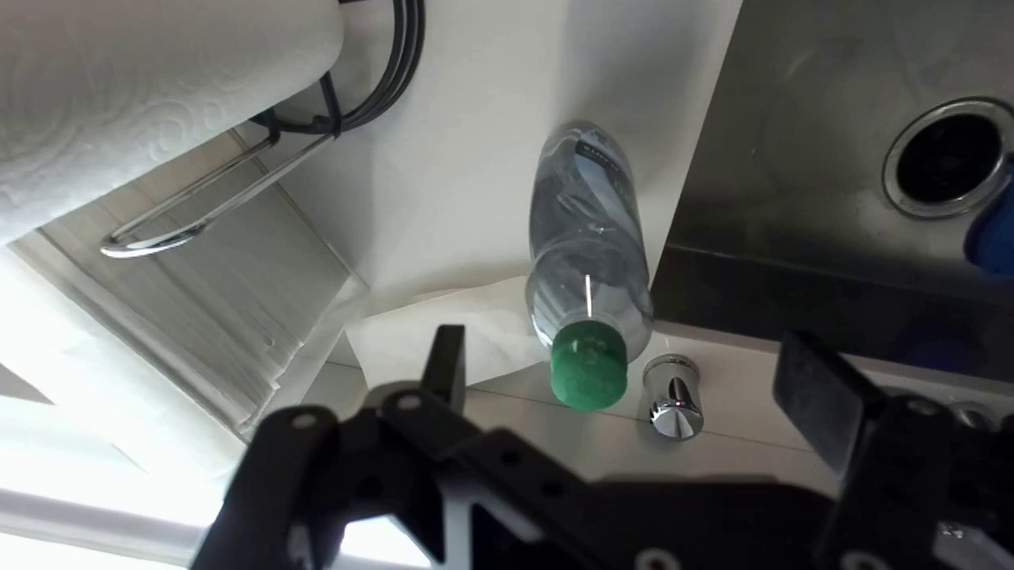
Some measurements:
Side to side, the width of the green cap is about 27 mm.
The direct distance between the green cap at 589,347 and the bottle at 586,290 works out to 35 mm.
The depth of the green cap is 210 mm.
